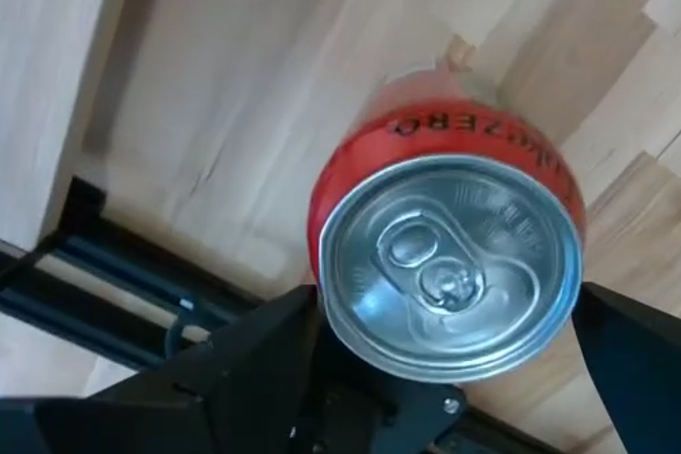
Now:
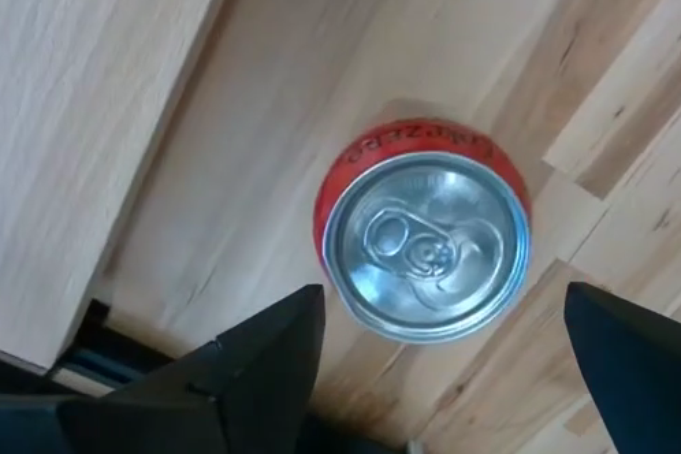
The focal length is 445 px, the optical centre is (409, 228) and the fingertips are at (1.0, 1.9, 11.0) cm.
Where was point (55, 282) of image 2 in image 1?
[22, 149]
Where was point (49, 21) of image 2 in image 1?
out of view
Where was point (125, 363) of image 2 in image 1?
[121, 256]
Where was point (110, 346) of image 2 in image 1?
[104, 238]
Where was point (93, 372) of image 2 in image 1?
[85, 263]
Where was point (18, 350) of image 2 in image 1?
out of view
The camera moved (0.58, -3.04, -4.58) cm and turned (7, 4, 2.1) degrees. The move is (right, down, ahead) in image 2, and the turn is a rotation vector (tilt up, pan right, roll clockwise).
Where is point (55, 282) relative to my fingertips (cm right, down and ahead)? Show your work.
Match in image 1: (22, 149)
Lens distortion: small
Without the rotation = (22, 149) rotated by (-7, -4, -2.1) degrees = (-32, 216)
Disparity in x = -32 − 55 = -87 px
Pixels from centre = -32 − 409 = -441 px
Depth = (focal length × move right − pixels from centre × move ahead) ÷ disparity = (445 × 0.58 − (-441) × (-4.58)) ÷ (-87) = (258.1 − 2019.78) ÷ (-87) = -1761.68 ÷ (-87) = 20.2 cm
Right of the camera ≈ -16.3 cm
Down from the camera ≈ 2.5 cm
From the fingertips = (right, down, depth) − fingertips = (-16.3, 2.5, 20.2) − (1.0, 1.9, 11.0) = (-17.3, 0.6, 9.2) cm
Between the fingers? no
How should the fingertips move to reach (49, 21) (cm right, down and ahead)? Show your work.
Match in image 1: out of view, so can't triangulate
Depth by eye ≈ 16.3 cm
Right of the camera ≈ -13.4 cm
Down from the camera ≈ -7.7 cm
From the fingertips = (right, down, depth) − fingertips = (-13.4, -7.7, 16.3) − (1.0, 1.9, 11.0) = (-14.4, -9.6, 5.3) cm
Between the fingers? no
